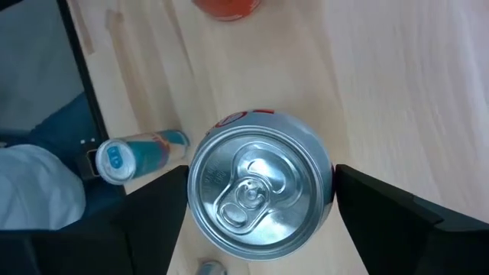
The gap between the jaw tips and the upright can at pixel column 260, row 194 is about 0.013 m.
